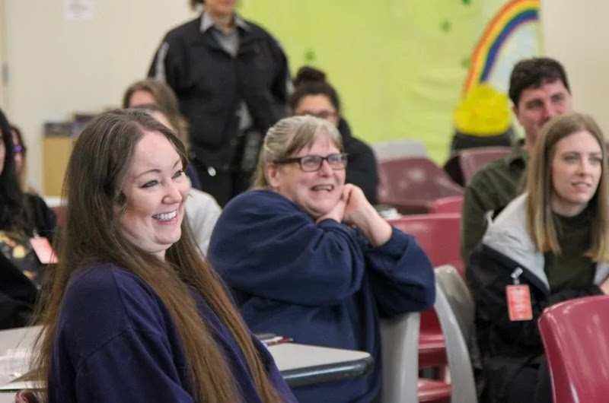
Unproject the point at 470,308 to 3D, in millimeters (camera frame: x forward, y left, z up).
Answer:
(5786, -505, -325)

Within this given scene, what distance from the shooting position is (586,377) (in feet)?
14.6

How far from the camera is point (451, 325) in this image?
5288mm

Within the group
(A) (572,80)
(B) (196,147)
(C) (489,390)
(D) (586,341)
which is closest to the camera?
(D) (586,341)

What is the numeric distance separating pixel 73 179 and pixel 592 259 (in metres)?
2.81

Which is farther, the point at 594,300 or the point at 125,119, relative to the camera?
the point at 594,300

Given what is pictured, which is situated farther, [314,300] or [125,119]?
[314,300]

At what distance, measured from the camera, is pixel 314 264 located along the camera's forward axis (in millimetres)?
4879

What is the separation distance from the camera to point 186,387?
3077 mm

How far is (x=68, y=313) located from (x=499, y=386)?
2722mm

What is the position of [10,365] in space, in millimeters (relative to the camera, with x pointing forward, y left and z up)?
(3906, 603, -336)

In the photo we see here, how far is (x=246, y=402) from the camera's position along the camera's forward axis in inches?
128

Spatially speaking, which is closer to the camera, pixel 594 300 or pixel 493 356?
pixel 594 300

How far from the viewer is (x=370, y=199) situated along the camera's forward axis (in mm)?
7752

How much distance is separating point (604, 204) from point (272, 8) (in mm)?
7812

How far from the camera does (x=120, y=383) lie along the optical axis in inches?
113

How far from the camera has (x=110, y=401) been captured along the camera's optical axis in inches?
113

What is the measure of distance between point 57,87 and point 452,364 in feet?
26.9

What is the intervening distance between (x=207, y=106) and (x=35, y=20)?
13.8ft

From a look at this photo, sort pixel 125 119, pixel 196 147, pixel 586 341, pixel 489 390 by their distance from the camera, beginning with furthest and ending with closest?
pixel 196 147 > pixel 489 390 > pixel 586 341 > pixel 125 119

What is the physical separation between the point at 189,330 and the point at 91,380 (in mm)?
272

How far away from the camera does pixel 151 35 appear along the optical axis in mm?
13711

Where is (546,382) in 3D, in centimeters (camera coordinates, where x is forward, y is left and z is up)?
(516, -66, -49)
